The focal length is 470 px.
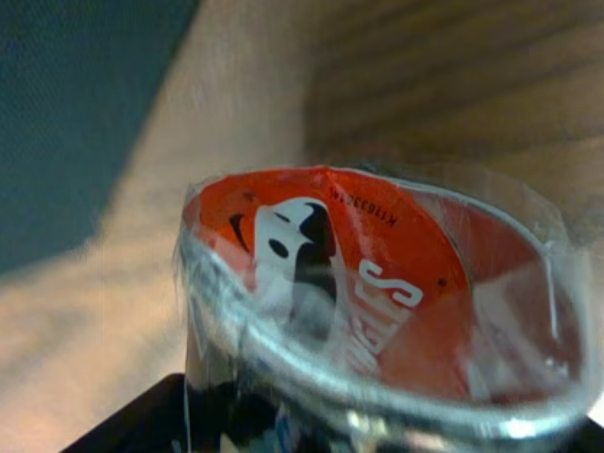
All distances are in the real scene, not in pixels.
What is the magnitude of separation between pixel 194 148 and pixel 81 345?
0.081 meters

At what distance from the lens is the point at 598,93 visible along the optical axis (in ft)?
0.324

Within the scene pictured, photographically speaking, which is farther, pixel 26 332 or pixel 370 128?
pixel 26 332

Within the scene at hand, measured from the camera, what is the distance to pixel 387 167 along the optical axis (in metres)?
0.117

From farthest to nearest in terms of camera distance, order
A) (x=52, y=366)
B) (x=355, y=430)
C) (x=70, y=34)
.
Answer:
(x=52, y=366) > (x=70, y=34) > (x=355, y=430)

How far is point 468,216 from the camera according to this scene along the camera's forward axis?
0.105 meters

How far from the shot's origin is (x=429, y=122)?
0.111 m

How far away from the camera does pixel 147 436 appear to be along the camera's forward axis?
7.6 cm

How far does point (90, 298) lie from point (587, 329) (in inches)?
5.72

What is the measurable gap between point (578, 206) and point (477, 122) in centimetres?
3.1

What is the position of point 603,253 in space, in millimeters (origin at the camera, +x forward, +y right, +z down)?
(105, 71, 6)

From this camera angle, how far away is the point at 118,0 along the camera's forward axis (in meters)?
0.129

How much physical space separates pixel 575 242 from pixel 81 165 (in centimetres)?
13.7

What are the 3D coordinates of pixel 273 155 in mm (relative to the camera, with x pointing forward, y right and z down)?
(126, -7, -19)

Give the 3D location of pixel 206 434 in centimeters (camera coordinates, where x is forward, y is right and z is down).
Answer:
(7.8, -1.6, 3.4)

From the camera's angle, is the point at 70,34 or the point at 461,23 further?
the point at 70,34

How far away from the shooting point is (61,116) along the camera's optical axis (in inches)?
5.66

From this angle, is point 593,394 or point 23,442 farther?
point 23,442

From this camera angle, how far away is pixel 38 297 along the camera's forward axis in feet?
0.535

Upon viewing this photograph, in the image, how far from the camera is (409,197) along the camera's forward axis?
0.106 m

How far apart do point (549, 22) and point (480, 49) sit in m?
0.015

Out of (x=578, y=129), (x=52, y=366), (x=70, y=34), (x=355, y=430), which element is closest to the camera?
(x=355, y=430)
